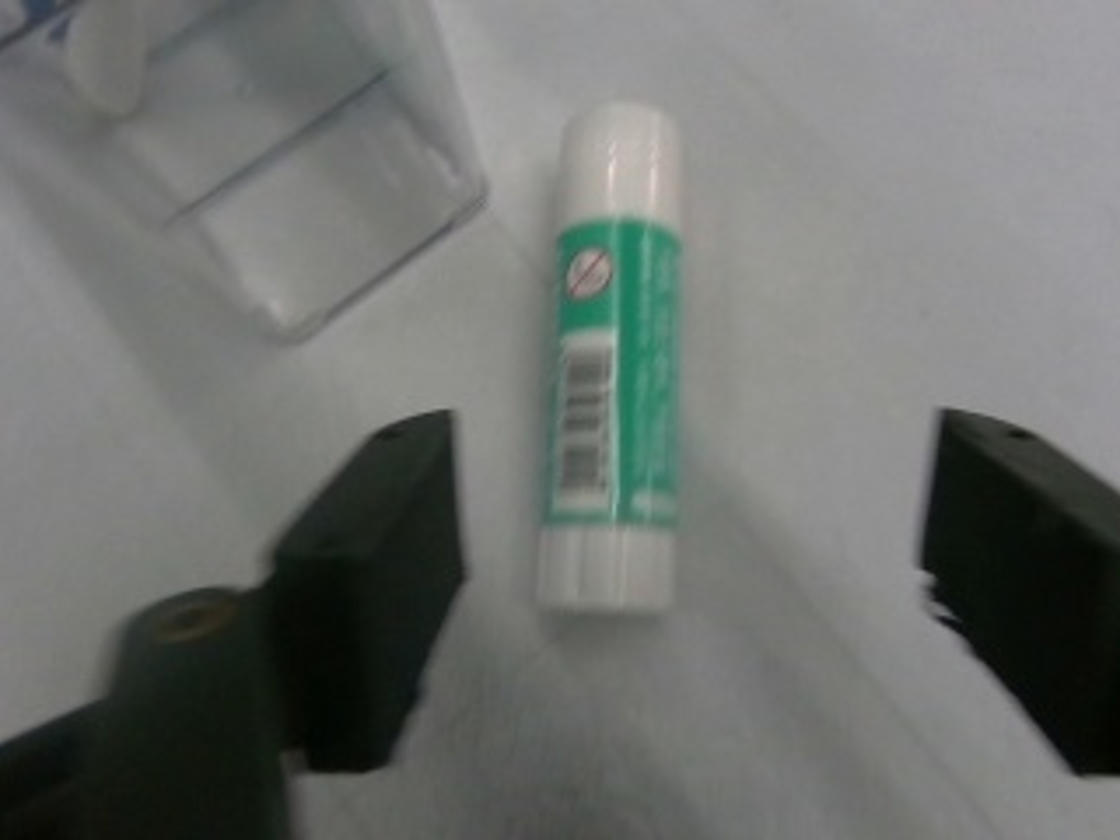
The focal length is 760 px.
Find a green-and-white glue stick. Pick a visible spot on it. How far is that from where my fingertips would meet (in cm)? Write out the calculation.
Where the fingertips would meet: at (685, 463), depth ≈ 11.2 cm
Green-and-white glue stick: at (614, 404), depth ≈ 13.7 cm
Ahead = object depth - fingertip depth = 13.7 - 11.2 = 2.5 cm
Right of the fingertips ≈ -1.1 cm
Down from the fingertips ≈ -0.9 cm
Straight-line distance = √(ahead² + right² + down²) = √(2.5² + (-1.1)² + (-0.9)²) = 2.9 cm
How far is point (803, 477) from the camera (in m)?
0.156
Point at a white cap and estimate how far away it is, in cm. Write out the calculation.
Location: (617, 155)
Edges: (561, 166), (680, 166)
Size in pixels = 680 - 561 = 119 px
Physical size ≈ 2.4 cm
Depth = focal length × physical size / size in pixels = 760 × 2.4 / 119 = 15.3 cm
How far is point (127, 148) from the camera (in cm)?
17.7
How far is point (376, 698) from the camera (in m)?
0.069
